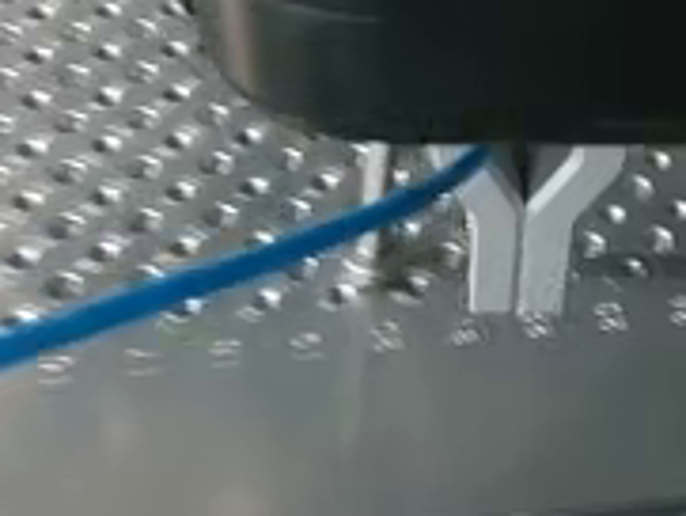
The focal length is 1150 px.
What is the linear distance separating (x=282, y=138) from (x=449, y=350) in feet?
0.28

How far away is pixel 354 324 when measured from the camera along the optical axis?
29.5 centimetres

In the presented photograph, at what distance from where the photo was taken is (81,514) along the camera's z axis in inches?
10.21

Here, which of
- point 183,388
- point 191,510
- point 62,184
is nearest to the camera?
point 191,510

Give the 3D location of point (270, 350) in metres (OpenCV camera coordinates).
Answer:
(-0.018, 0.023, 0.289)

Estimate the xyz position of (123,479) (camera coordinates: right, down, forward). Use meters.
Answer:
(-0.049, 0.050, 0.265)

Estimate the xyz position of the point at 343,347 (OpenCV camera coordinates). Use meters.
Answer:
(0.000, 0.022, 0.290)

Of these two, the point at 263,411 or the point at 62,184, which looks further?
the point at 62,184

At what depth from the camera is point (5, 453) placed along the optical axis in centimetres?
26.9

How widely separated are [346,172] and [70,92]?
87mm

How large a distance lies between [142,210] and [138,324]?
1.52 inches

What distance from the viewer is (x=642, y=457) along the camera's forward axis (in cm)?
27.2

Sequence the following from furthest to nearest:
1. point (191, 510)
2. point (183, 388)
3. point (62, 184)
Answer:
point (62, 184) → point (183, 388) → point (191, 510)

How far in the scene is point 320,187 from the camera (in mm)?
329

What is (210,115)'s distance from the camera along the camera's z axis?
0.35m

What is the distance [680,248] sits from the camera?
1.031 ft

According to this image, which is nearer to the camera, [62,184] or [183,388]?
[183,388]

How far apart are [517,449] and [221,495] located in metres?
0.07

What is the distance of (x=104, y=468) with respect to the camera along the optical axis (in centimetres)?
26.7

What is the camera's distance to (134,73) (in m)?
0.36

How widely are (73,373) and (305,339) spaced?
0.183 ft

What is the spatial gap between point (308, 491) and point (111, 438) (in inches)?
1.87
